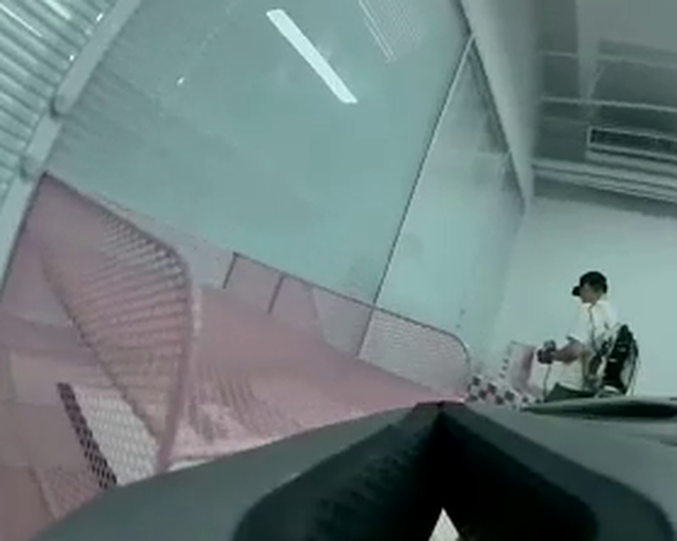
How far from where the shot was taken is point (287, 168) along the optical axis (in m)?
0.878

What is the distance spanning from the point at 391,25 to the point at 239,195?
73.8 cm

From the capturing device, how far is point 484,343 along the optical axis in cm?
281.5

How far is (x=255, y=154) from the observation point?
0.796 metres

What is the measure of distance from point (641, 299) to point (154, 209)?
3.417 metres

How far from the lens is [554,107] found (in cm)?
269.2

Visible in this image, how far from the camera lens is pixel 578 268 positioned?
2.818 meters

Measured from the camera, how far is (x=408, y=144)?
1.258m

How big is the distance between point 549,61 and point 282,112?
8.848 ft

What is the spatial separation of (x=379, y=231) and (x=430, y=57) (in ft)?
2.311

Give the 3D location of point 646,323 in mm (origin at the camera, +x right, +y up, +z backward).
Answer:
(2520, -541, -2394)

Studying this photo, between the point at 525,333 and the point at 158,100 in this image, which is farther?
the point at 525,333

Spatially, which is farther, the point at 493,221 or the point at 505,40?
the point at 493,221

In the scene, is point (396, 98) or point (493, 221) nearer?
point (396, 98)

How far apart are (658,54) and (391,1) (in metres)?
2.337

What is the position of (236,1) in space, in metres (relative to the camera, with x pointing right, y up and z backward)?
(-0.230, 0.522, -0.629)

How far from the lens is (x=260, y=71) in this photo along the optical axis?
73.5 cm

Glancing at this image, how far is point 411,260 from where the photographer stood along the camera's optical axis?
1488mm

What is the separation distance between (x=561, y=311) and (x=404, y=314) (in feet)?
6.733

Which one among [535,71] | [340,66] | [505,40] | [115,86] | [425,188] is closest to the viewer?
[115,86]

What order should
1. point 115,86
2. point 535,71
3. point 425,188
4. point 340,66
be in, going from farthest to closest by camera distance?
point 535,71 → point 425,188 → point 340,66 → point 115,86

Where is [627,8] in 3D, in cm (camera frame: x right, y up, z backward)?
(181.1, 171.1, -152.6)

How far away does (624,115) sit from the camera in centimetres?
233.8
